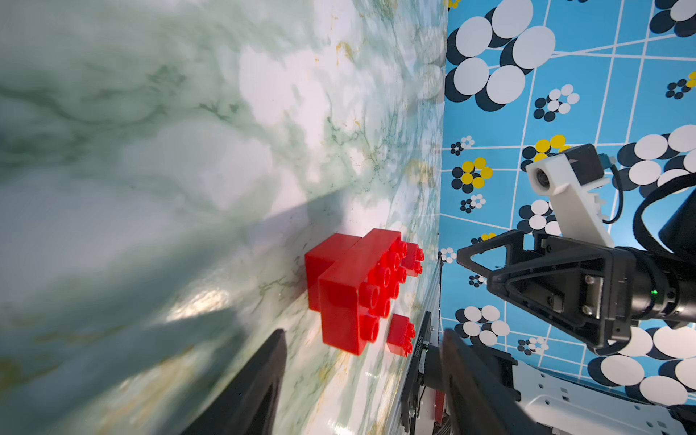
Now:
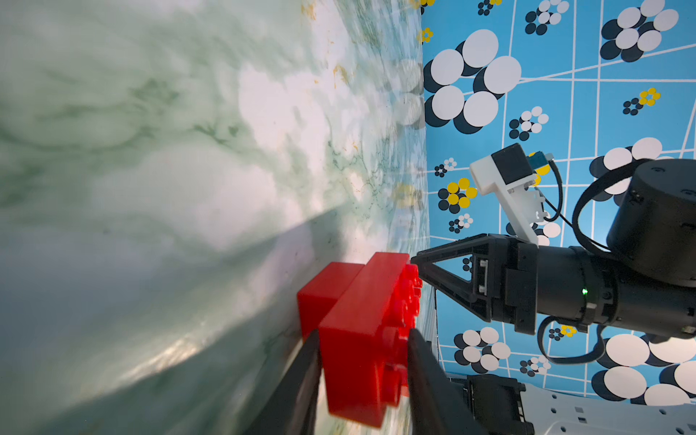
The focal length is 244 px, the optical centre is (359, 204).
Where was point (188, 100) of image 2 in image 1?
[194, 82]
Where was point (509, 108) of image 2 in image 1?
[536, 85]
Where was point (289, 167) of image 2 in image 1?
[287, 141]
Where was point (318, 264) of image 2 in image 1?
[313, 229]
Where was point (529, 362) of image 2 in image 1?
[527, 342]
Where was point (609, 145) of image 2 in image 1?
[644, 131]
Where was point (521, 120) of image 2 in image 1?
[548, 99]
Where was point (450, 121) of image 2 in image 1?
[472, 96]
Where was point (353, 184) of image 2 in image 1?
[353, 158]
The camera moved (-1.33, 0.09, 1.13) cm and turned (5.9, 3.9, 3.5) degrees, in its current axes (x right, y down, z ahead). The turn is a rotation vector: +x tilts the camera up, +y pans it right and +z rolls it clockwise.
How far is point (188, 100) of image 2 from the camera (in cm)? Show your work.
In image 1: (194, 82)
Lens distortion: small
With the camera's turn undone = (194, 82) rotated by (-5.9, -3.9, -3.5) degrees = (170, 117)
Shift in x = 170 − 188 = -18 px
Pixels from centre = 170 − 359 = -189 px
Depth = (focal length × move right − pixels from centre × move ahead) / shift = (244 × (-1.33) − (-189) × 1.13) / (-18) = (-324.52 − (-213.57)) / (-18) = -110.95 / (-18) = 6.2 cm
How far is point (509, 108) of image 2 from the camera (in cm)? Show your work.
In image 1: (536, 85)
Lens distortion: small, but non-square pixels can throw off triangulation
Depth by eye ≈ 58.3 cm
